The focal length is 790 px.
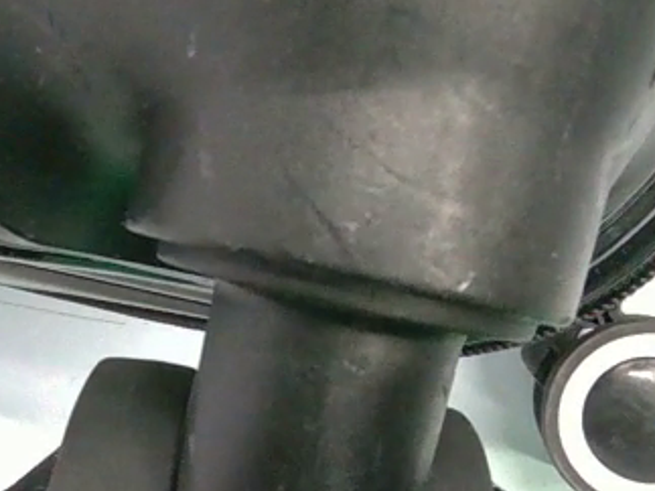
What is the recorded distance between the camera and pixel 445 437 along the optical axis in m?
0.092

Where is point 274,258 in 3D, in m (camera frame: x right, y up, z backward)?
(-0.005, -0.001, -0.067)

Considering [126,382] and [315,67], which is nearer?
[315,67]

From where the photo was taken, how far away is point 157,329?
297 millimetres

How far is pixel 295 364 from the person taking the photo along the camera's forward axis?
72 millimetres

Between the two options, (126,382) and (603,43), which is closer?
(603,43)

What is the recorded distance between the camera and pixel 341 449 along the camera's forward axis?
7.3 centimetres

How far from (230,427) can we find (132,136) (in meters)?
0.030

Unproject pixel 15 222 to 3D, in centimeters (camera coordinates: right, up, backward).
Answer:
(-3.5, 0.3, -8.5)

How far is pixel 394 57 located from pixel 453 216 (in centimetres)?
1.4

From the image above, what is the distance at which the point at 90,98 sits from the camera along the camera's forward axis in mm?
78

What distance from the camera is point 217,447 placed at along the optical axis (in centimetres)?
7.5

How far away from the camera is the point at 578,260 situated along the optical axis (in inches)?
2.86

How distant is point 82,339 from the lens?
0.309 meters

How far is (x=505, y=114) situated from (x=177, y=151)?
29 mm

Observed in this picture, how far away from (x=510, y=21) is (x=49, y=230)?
0.172ft

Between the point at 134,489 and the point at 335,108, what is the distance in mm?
44

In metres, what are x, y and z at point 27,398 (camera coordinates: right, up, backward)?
(-0.125, -0.063, -0.315)

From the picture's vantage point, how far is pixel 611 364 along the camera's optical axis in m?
0.202

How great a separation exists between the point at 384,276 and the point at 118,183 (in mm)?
34
